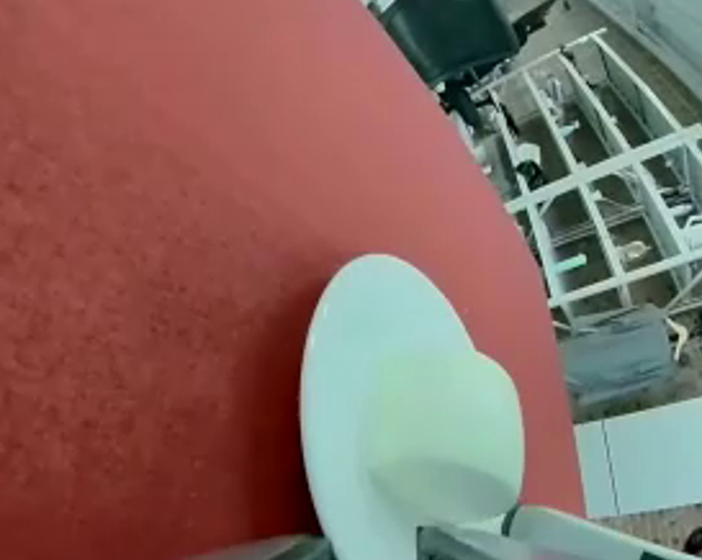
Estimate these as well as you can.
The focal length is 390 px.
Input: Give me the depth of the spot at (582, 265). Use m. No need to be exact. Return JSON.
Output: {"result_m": 2.3}
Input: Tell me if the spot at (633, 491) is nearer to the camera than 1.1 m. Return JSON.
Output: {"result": false}
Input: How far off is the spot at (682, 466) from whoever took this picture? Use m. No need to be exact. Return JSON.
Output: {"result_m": 1.4}
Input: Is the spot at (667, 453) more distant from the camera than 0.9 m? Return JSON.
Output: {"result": true}
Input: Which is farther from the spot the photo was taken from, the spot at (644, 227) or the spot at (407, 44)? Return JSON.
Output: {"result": "spot at (644, 227)"}
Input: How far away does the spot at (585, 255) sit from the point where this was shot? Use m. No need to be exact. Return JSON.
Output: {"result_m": 2.3}
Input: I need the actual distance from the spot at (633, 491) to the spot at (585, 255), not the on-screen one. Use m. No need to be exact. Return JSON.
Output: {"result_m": 1.5}
